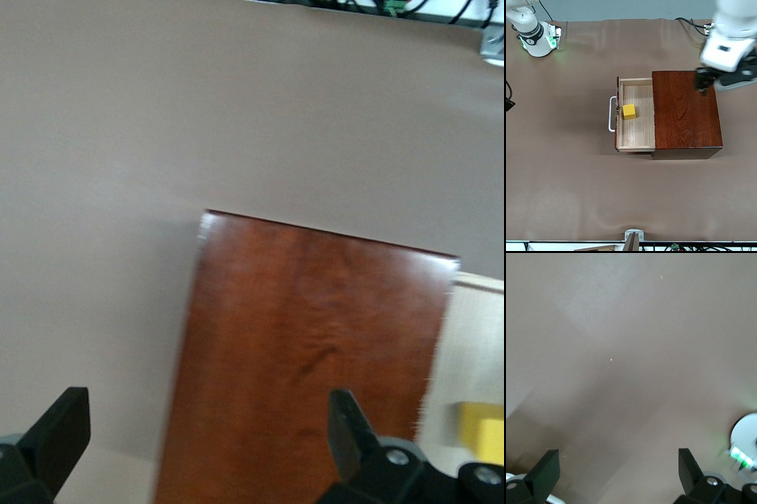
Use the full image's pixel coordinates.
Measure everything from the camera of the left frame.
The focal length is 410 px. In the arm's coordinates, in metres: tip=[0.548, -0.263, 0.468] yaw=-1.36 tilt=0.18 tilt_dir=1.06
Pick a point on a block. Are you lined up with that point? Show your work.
Block: at (496, 433)
Going straight down, the gripper lands at: (259, 323)
Offset right in the picture ≈ 0.242 m
Offset up in the picture ≈ -0.120 m
Picture right, in the arm's axes = (cos(yaw), sin(yaw)) = (cos(-1.36), sin(-1.36)) = (0.209, -0.978)
Picture up, in the arm's axes = (-sin(yaw), cos(yaw)) = (0.978, 0.209)
Move = offset right * picture right + offset up * picture up = 0.242 * (0.209, -0.978) + (-0.120) * (0.978, 0.209) = (-0.067, -0.262) m
New position = tip + move = (0.548, -0.263) + (-0.067, -0.262) = (0.481, -0.525) m
Distance to move = sqrt((-0.067)^2 + (-0.262)^2) = 0.270 m
Lined up (within 0.02 m)? 0.270 >= 0.02, so no
